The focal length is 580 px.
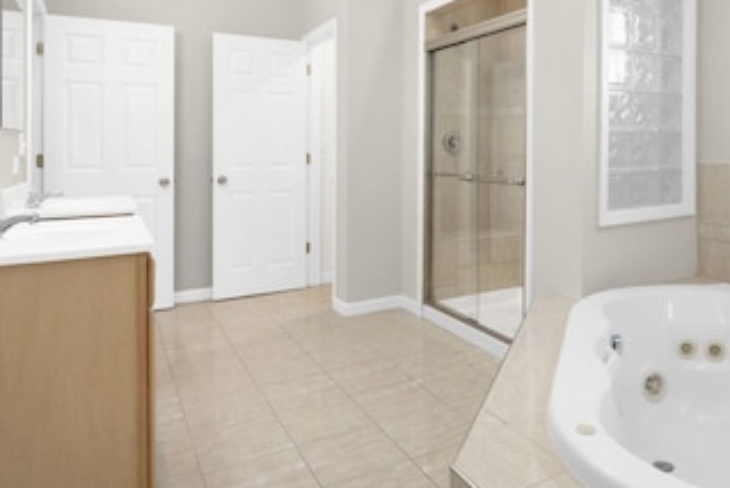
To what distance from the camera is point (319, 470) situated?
2.25 metres

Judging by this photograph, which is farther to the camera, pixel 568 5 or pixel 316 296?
pixel 316 296

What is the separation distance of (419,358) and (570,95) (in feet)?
5.28

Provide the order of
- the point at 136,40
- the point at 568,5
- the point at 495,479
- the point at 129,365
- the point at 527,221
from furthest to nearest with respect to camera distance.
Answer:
1. the point at 136,40
2. the point at 527,221
3. the point at 568,5
4. the point at 129,365
5. the point at 495,479

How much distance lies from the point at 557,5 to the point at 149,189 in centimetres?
311

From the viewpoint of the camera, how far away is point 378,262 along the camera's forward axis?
4026 millimetres

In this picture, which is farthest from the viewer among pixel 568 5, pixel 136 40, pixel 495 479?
pixel 136 40

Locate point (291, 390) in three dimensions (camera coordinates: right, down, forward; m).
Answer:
(-0.29, 0.65, 2.95)

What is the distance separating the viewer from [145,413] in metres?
1.90

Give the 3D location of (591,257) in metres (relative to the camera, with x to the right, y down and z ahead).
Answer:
(0.99, 0.06, 2.41)

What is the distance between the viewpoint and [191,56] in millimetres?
4406

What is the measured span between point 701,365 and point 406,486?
118 cm

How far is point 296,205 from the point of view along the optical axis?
4676mm

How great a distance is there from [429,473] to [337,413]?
0.62 metres

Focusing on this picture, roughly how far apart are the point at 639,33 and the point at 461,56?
116cm

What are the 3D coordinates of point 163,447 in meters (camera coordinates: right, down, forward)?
(-0.71, 0.74, 2.54)

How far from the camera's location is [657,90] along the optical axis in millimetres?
2488

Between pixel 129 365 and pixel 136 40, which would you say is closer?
pixel 129 365

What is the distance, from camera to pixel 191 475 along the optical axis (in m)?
2.33

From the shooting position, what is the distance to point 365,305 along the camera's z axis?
402cm

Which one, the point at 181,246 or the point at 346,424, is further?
the point at 181,246

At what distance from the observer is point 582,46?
2249 millimetres

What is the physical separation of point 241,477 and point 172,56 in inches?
119
